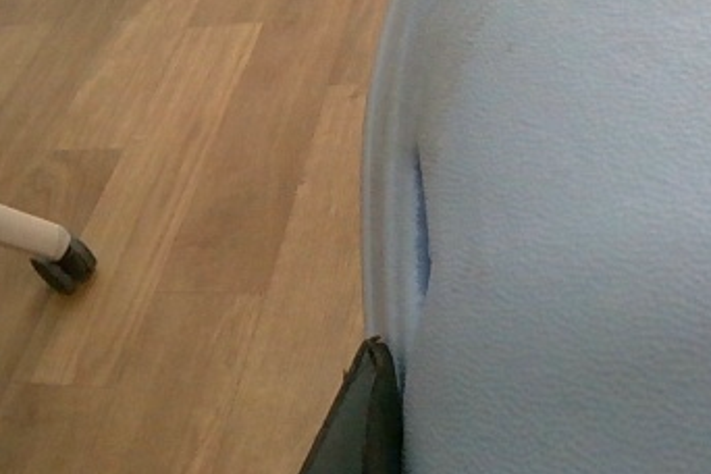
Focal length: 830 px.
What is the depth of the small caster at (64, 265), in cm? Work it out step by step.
Real size ≈ 5.0 cm
Edge pixels: (45, 282), (86, 247)
Size in pixels = √((86 - 45)² + (282 - 247)²) = 54 px
Distance = focal length × real size / size in pixels = 830 × 5.0 / 54 = 76.9 cm
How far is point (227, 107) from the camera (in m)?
0.943
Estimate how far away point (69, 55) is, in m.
1.110
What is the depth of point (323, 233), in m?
0.770
